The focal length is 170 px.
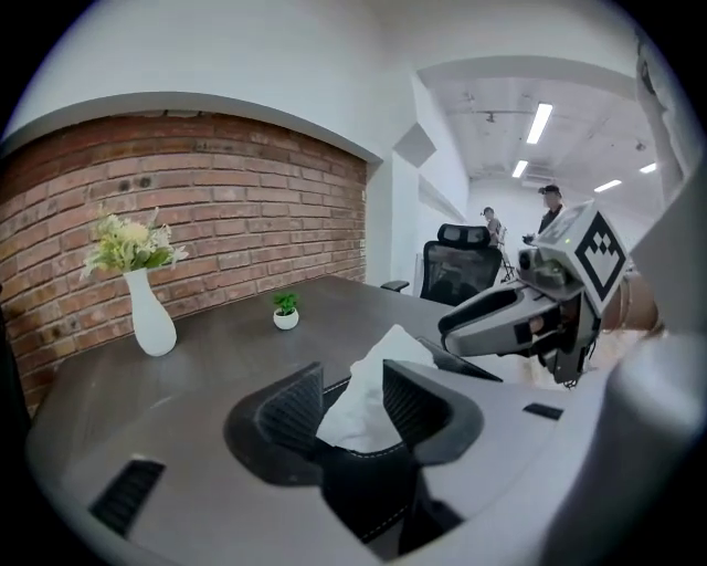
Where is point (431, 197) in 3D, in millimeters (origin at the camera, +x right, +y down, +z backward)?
(1020, -1132, -1921)

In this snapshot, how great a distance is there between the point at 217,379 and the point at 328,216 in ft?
2.64

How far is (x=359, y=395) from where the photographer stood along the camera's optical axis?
123mm

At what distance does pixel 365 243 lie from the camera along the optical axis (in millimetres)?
1101

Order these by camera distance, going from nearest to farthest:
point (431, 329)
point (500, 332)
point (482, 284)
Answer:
1. point (500, 332)
2. point (431, 329)
3. point (482, 284)

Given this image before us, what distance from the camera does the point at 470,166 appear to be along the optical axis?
3.73 metres

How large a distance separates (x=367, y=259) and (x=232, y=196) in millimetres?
849

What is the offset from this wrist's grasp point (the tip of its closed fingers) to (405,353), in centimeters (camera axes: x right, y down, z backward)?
(4.8, 2.0, -5.5)

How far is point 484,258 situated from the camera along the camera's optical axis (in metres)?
0.91

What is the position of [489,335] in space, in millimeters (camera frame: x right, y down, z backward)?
(109, 41, -108)

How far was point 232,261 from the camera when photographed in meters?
0.53

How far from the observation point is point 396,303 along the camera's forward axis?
1.809 ft

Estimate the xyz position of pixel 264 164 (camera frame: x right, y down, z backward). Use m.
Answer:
(-0.344, -0.465, -0.521)

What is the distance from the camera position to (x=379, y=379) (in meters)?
0.14

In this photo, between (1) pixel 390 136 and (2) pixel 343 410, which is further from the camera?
(1) pixel 390 136

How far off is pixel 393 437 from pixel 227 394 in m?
0.27

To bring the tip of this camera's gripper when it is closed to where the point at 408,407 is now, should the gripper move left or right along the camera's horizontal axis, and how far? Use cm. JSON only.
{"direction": "right", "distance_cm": 1.9}

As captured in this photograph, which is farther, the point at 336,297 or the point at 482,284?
the point at 482,284

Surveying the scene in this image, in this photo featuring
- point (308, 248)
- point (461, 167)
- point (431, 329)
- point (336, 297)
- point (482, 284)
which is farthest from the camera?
point (461, 167)

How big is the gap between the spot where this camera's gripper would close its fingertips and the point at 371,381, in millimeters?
42

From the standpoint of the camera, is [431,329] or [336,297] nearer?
[431,329]

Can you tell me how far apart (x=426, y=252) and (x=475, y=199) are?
216.86 inches

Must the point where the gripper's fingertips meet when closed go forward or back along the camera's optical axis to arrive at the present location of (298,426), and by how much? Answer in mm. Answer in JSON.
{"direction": "back", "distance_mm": 45}

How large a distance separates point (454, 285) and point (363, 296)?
72.8cm

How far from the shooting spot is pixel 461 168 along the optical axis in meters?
3.01

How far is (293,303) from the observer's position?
1.300ft

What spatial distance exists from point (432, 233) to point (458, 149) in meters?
2.46
